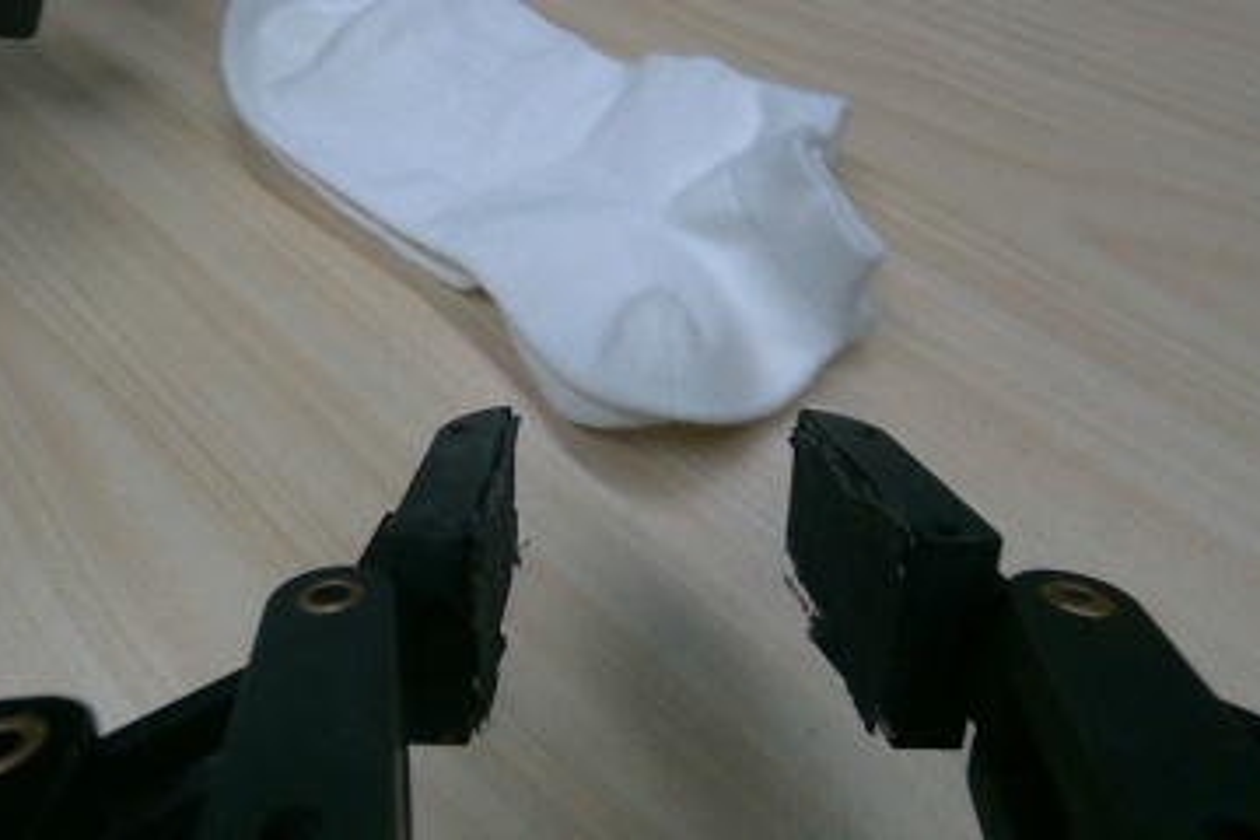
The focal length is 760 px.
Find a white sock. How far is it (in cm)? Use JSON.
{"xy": [607, 187], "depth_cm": 17.1}
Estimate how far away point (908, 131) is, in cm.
18.8
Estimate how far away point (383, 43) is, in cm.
19.9
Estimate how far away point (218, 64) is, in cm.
21.7
